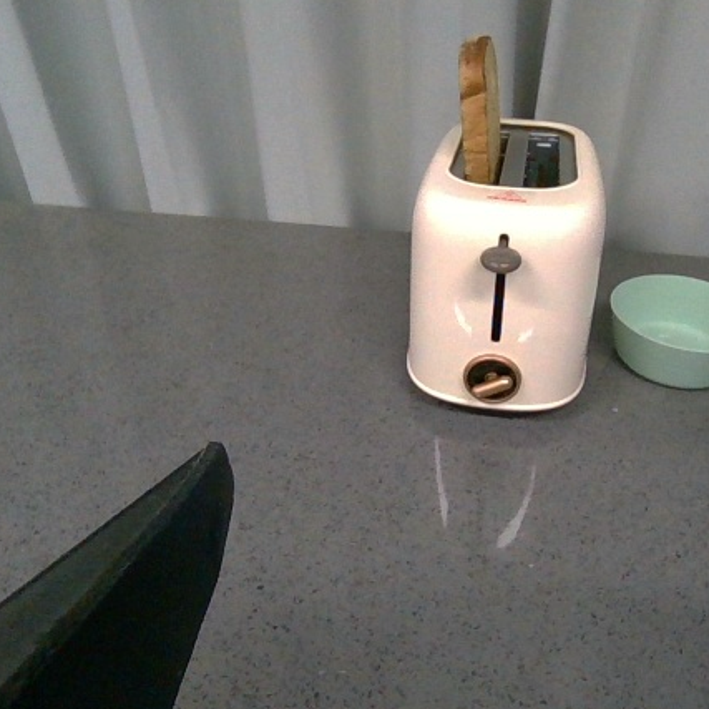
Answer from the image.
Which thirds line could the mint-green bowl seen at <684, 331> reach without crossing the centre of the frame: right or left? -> Right
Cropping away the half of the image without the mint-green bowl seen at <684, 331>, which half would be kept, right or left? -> Right
